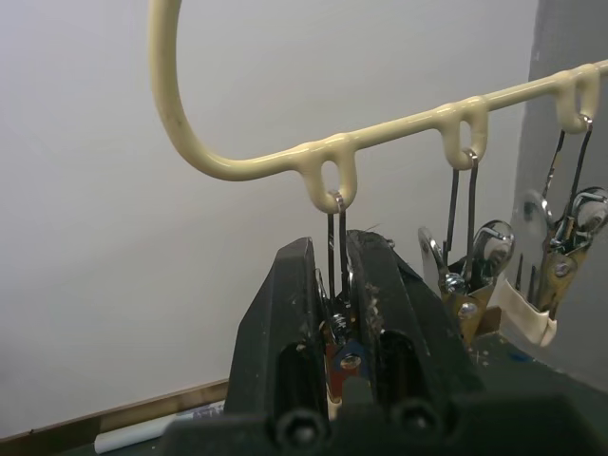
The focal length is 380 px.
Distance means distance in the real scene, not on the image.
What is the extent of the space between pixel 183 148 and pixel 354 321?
63 millimetres

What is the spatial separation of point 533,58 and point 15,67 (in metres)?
1.015

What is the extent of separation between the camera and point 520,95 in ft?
0.476

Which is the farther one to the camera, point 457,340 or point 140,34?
point 140,34

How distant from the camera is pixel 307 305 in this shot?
0.240 feet

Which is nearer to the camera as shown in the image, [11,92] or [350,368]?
[350,368]

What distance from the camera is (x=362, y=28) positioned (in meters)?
0.733

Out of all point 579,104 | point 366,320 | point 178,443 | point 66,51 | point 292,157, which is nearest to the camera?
point 178,443

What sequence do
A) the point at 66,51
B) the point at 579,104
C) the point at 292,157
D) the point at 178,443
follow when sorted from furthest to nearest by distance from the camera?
the point at 66,51
the point at 579,104
the point at 292,157
the point at 178,443

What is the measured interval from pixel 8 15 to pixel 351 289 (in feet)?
2.651

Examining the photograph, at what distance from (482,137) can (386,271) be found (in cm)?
8.7

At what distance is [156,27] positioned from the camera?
0.298 feet

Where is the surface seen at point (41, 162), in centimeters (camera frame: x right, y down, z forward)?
(-50.2, -11.4, 69.7)

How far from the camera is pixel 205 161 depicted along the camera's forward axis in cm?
10.3

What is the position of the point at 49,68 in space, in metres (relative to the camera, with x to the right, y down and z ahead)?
(-0.453, -0.272, 0.650)

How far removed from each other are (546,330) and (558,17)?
0.837 m

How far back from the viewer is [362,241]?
0.317 ft

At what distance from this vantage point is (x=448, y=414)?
0.052 m

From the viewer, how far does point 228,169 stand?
0.104 metres

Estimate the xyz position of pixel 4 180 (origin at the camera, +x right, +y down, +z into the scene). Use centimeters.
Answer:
(-57.0, -7.9, 69.2)

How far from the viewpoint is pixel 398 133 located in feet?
0.407

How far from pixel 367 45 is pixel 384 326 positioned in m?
0.782

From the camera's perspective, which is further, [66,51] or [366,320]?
[66,51]
